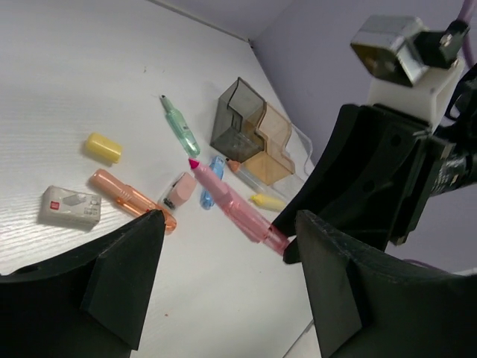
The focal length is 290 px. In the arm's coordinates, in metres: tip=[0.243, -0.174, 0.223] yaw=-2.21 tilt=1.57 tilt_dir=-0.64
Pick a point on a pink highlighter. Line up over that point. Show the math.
Pink highlighter: at (249, 220)
Going straight down, the gripper lands at: (79, 306)
Gap right in the image ≈ 0.030 m
Gap up in the image ≈ 0.017 m
Image right, in the arm's axes = (cos(yaw), sin(yaw)) = (cos(-2.21), sin(-2.21)) = (-0.597, -0.803)
Image up, in the arm's axes = (-sin(yaw), cos(yaw)) = (0.803, -0.597)
Move = gap right * image right + gap up * image up = 0.030 * (-0.597, -0.803) + 0.017 * (0.803, -0.597) = (-0.004, -0.034) m
New position = tip + move = (0.243, -0.174) + (-0.004, -0.034) = (0.239, -0.208) m
Distance to move = sqrt((-0.004)^2 + (-0.034)^2) = 0.034 m
Lined up before the move (within 0.02 m)? 0.034 >= 0.02, so no
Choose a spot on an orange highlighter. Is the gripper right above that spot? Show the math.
Orange highlighter: at (127, 197)
Going straight down, the gripper lands at: (79, 306)
Gap right in the image ≈ 0.008 m
Gap up in the image ≈ 0.123 m
Image right, in the arm's axes = (cos(yaw), sin(yaw)) = (cos(-2.21), sin(-2.21)) = (-0.597, -0.803)
Image up, in the arm's axes = (-sin(yaw), cos(yaw)) = (0.803, -0.597)
Move = gap right * image right + gap up * image up = 0.008 * (-0.597, -0.803) + 0.123 * (0.803, -0.597) = (0.094, -0.080) m
New position = tip + move = (0.243, -0.174) + (0.094, -0.080) = (0.337, -0.254) m
Distance to move = sqrt(0.094^2 + (-0.080)^2) = 0.123 m
Lined up (within 0.02 m)? 0.123 >= 0.02, so no
